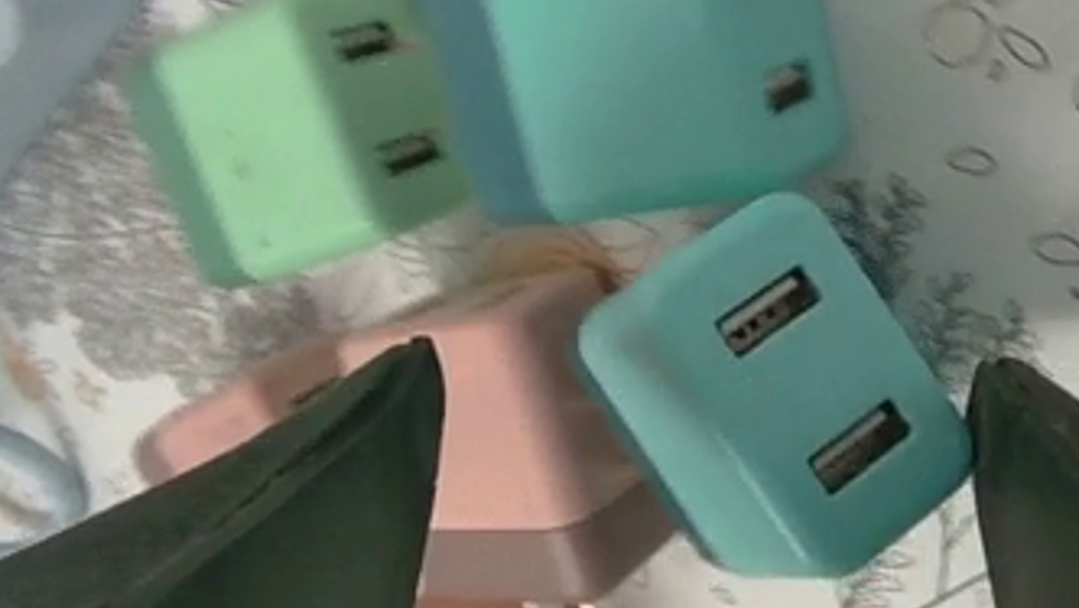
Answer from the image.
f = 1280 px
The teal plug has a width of 3.4 cm.
